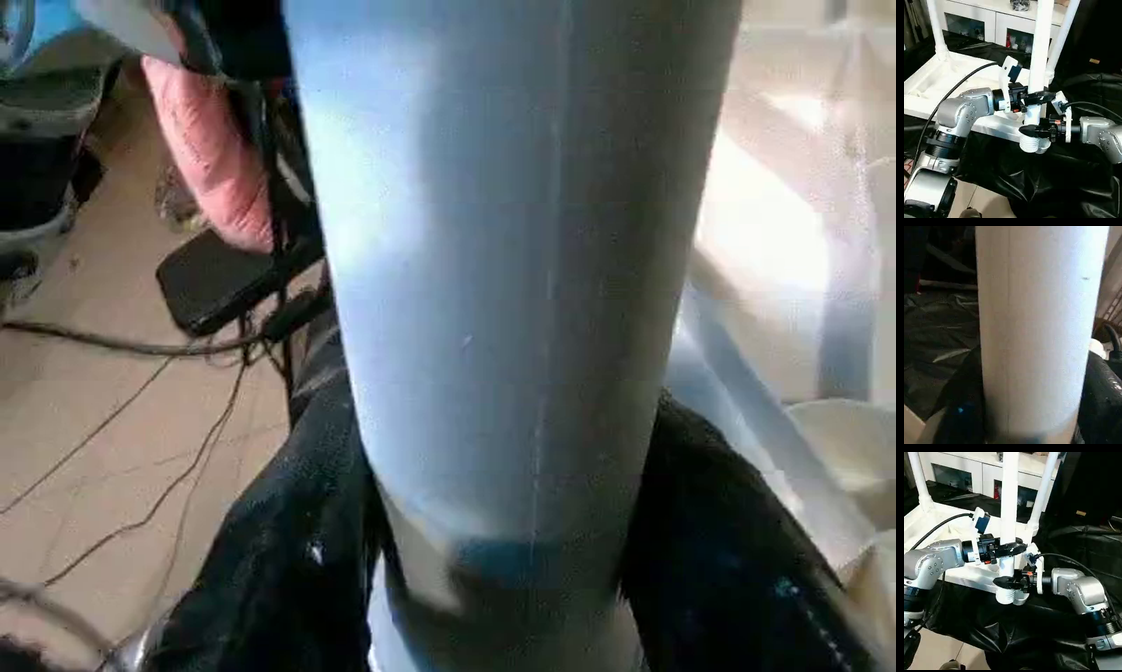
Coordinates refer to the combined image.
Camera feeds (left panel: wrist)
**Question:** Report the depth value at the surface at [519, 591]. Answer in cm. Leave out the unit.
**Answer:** 7.3

